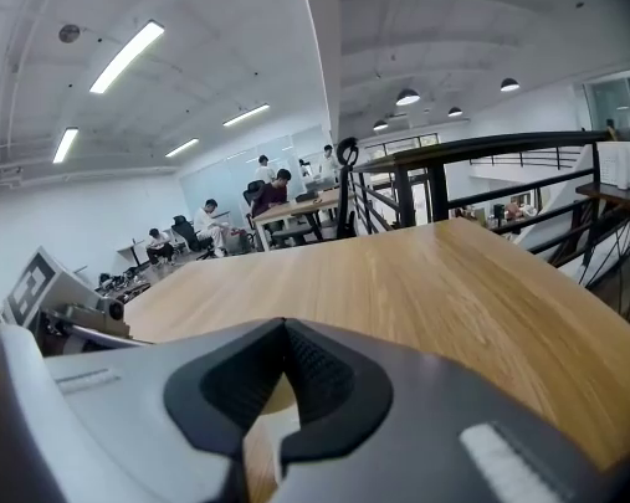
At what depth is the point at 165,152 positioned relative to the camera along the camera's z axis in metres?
4.25

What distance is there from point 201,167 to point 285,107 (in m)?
3.15

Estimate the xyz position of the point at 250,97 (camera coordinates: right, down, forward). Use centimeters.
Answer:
(-153.4, -387.1, 359.6)

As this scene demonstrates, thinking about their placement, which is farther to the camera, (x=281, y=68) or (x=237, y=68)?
(x=281, y=68)

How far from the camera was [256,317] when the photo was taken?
0.36 m

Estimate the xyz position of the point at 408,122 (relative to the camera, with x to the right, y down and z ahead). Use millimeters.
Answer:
(3321, -4244, 5270)

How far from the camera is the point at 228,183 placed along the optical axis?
495.6cm

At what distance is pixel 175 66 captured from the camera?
1723 mm

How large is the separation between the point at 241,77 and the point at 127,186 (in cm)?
438.8

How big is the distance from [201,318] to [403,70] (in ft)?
19.75

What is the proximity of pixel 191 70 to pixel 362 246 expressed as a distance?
4192mm

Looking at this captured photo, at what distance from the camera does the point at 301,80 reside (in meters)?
3.48

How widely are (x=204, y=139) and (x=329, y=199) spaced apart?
5.32 metres

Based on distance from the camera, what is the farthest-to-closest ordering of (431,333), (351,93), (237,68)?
(351,93) → (237,68) → (431,333)

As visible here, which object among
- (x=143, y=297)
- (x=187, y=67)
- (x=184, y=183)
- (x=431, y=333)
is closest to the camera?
(x=431, y=333)

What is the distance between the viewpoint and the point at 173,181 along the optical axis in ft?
16.45

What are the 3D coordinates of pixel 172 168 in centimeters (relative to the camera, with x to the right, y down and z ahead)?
(-453.7, -259.8, 456.6)

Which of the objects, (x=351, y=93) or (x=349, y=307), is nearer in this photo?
(x=349, y=307)

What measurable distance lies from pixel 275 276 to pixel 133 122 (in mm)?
5429

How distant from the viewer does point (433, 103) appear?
15.433 ft

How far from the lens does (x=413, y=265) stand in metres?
0.41

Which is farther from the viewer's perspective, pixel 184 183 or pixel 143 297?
pixel 184 183

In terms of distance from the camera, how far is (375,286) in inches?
15.02
